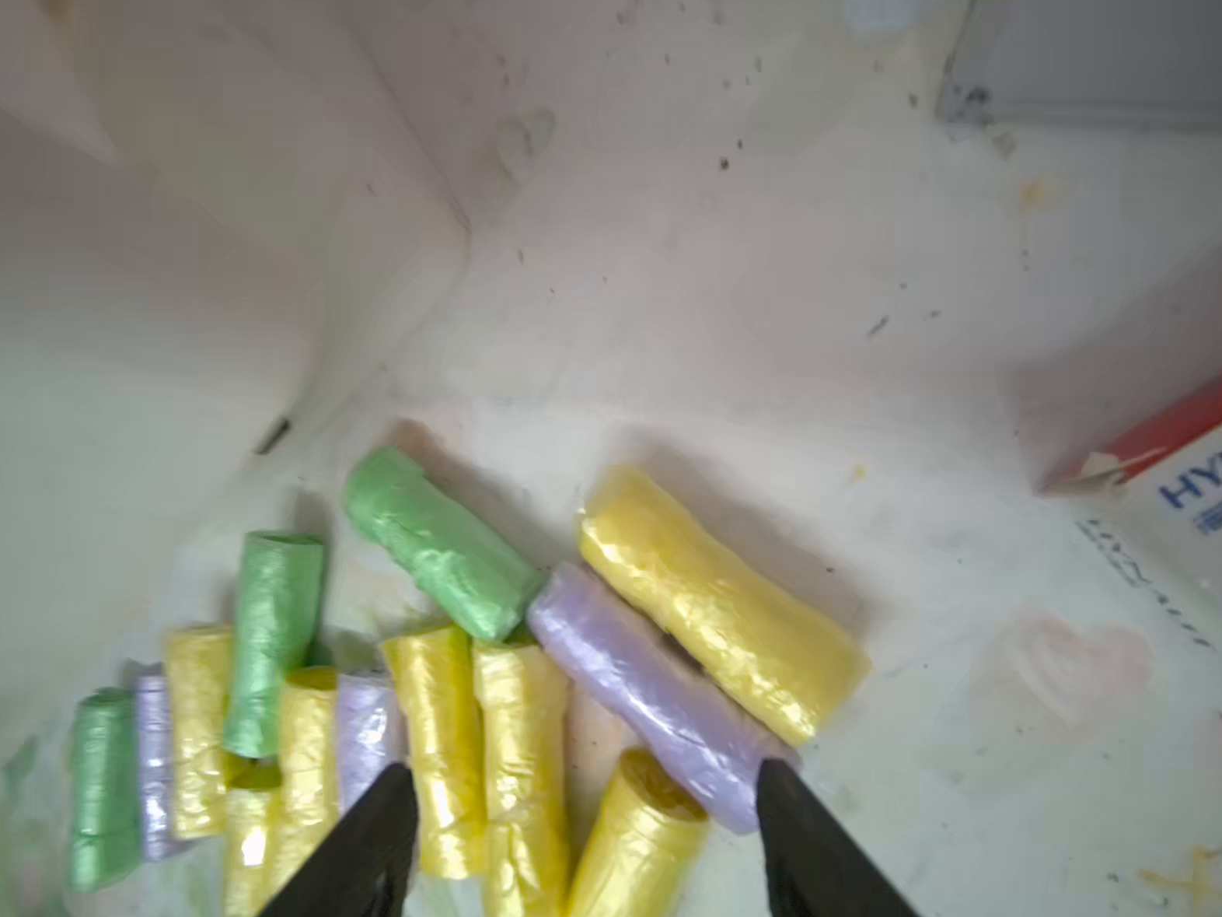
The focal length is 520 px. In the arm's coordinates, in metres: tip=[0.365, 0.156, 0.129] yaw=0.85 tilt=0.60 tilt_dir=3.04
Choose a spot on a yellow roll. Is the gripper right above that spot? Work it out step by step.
Yellow roll: at (722, 595)
Where the gripper would land: (688, 642)
Offset right in the picture ~ 0.012 m
Offset up in the picture ~ 0.017 m
Picture right, in the arm's axes = (cos(yaw), sin(yaw)) = (cos(0.85), sin(0.85)) = (0.660, 0.751)
Picture up, in the arm's axes = (-sin(yaw), cos(yaw)) = (-0.751, 0.660)
Move = offset right * picture right + offset up * picture up = 0.012 * (0.660, 0.751) + 0.017 * (-0.751, 0.660) = (-0.005, 0.020) m
New position = tip + move = (0.365, 0.156) + (-0.005, 0.020) = (0.360, 0.176) m
Distance to move = sqrt((-0.005)**2 + 0.020**2) = 0.021 m
Lined up (within 0.02 m)? 0.021 >= 0.02, so no
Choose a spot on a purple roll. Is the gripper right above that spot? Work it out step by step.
Purple roll: at (648, 701)
Where the gripper would land: (688, 642)
Offset right in the picture ~ -0.014 m
Offset up in the picture ~ -0.020 m
Picture right, in the arm's axes = (cos(yaw), sin(yaw)) = (cos(0.85), sin(0.85)) = (0.660, 0.751)
Picture up, in the arm's axes = (-sin(yaw), cos(yaw)) = (-0.751, 0.660)
Move = offset right * picture right + offset up * picture up = -0.014 * (0.660, 0.751) + (-0.020) * (-0.751, 0.660) = (0.006, -0.024) m
New position = tip + move = (0.365, 0.156) + (0.006, -0.024) = (0.371, 0.132) m
Distance to move = sqrt(0.006**2 + (-0.024)**2) = 0.025 m
Lined up (within 0.02 m)? 0.025 >= 0.02, so no
